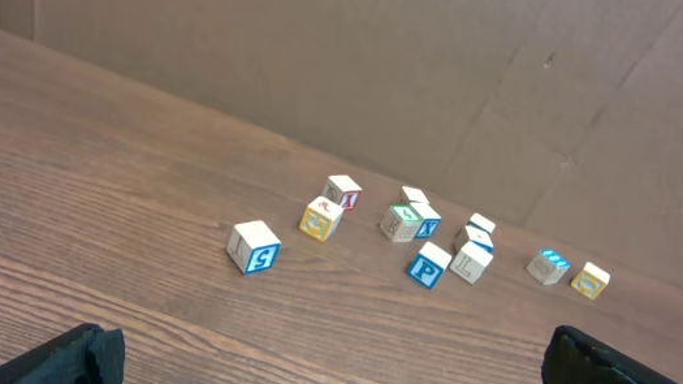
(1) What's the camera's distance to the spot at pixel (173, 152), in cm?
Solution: 46.3 cm.
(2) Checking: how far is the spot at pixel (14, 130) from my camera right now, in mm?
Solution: 388 mm.
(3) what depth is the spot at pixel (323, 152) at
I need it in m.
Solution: 0.617 m.
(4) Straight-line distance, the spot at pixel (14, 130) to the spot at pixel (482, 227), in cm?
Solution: 51.9 cm.
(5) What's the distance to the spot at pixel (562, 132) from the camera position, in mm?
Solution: 599 mm.
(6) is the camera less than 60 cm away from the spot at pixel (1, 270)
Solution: Yep.
